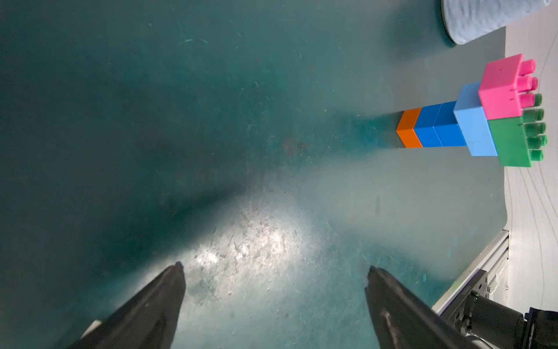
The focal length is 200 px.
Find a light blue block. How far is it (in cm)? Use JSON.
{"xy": [471, 124], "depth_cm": 17.5}
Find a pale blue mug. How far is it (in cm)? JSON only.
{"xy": [483, 18], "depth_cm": 24.8}
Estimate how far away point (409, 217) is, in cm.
25.2
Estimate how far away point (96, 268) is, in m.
0.100
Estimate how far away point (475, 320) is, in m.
0.335
